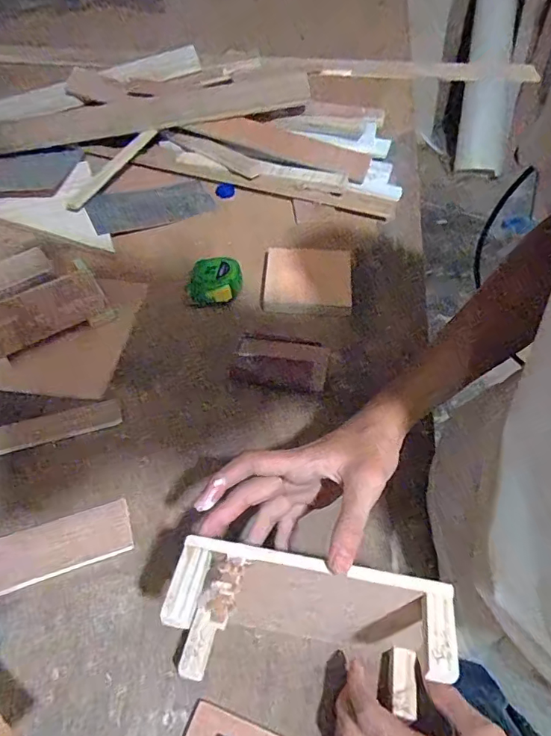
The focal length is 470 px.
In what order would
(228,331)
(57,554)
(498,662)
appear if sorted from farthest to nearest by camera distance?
(228,331)
(57,554)
(498,662)

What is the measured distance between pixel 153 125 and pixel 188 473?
25.61 inches

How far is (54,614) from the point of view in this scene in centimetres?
41.8

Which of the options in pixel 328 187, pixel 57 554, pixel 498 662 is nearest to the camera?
pixel 498 662

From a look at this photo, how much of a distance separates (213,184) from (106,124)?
0.801 ft

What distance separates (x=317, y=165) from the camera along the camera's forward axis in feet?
2.613

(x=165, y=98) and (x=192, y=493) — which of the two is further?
(x=165, y=98)

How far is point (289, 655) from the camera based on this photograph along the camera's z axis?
0.399 meters

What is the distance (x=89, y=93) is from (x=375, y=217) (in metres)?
0.565

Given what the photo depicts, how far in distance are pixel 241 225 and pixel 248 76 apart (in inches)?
11.75

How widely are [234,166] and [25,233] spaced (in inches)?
13.85

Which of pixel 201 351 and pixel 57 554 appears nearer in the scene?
pixel 57 554

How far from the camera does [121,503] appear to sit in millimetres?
474

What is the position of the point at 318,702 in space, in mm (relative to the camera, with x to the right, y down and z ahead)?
(34, 265, 378)

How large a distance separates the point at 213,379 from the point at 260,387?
55 millimetres

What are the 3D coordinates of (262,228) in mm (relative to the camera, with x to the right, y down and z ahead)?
(-21, -233, 790)

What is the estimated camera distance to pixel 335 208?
76.0cm

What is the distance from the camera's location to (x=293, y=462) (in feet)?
1.164

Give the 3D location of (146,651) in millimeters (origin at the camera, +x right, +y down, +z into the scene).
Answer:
(-107, 237, 404)

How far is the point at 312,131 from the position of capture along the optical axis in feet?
2.691

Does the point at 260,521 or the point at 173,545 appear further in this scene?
the point at 173,545

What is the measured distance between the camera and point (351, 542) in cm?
32.2

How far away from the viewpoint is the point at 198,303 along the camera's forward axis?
0.625 m
